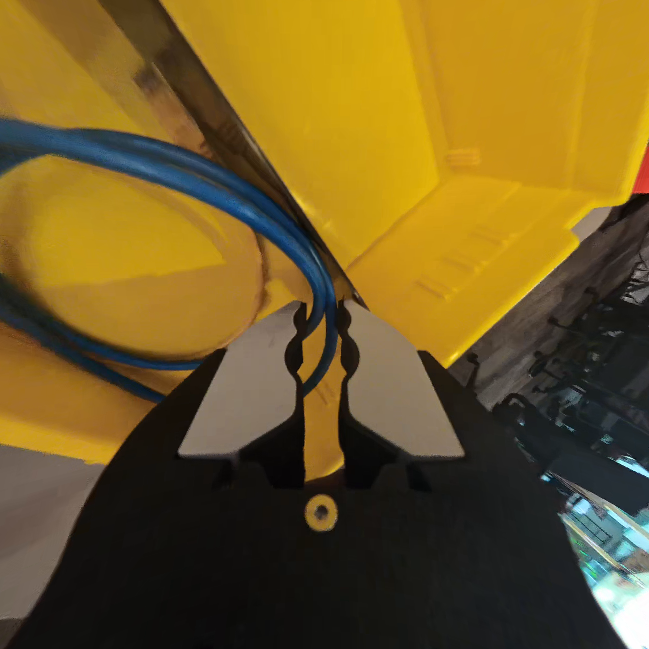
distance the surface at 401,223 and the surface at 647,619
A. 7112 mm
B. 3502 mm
A.
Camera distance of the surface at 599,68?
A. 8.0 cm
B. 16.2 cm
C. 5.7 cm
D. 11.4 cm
D.
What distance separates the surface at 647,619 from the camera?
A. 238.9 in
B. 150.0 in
B.
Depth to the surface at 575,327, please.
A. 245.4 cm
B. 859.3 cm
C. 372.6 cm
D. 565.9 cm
A.
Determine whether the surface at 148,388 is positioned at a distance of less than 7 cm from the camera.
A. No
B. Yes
A.
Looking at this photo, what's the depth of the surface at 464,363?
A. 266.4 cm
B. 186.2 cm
B.
